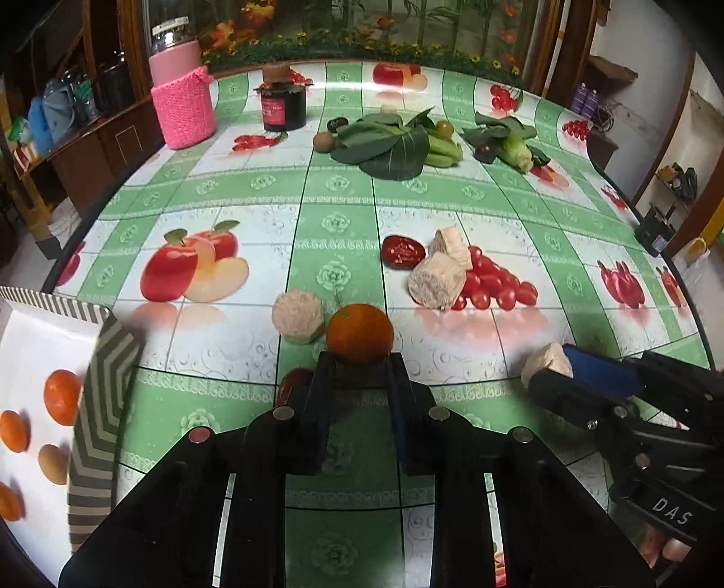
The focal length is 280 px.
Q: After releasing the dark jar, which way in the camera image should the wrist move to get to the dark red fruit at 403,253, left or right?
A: Right
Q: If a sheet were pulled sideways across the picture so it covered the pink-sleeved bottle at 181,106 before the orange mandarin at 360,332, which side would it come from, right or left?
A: Left
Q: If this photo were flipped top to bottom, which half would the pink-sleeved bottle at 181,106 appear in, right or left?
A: Left
